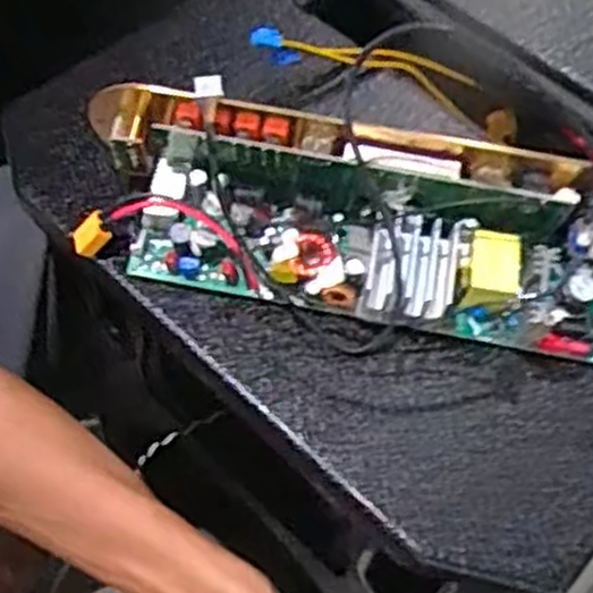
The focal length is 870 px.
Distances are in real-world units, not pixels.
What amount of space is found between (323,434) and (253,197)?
0.11 meters

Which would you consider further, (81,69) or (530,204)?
(81,69)

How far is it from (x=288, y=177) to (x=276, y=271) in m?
0.04

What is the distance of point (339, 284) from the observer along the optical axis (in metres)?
0.39

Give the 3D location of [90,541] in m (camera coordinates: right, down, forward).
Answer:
(-0.091, 0.108, 0.386)

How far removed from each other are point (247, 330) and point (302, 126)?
0.313ft

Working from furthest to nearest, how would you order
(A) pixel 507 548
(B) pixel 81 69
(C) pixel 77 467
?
1. (B) pixel 81 69
2. (C) pixel 77 467
3. (A) pixel 507 548

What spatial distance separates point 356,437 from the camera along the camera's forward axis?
0.38 metres

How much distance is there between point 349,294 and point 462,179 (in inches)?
2.79

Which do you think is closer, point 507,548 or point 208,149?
point 507,548

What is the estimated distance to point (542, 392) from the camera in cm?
39.2

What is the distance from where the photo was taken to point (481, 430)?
1.258 ft

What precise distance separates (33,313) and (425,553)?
1.136 feet

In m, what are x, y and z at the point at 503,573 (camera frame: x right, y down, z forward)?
(0.083, 0.110, 0.351)

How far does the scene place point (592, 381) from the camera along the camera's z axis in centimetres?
39.5

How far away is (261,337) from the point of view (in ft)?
1.30

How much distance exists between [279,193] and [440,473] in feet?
0.48

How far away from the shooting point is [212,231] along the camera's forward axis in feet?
1.30

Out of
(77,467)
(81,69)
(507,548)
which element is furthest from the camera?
(81,69)

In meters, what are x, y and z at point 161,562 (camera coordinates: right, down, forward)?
(-0.059, 0.117, 0.385)

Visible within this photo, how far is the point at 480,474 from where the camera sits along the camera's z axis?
37.2 centimetres

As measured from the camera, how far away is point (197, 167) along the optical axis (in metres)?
0.41
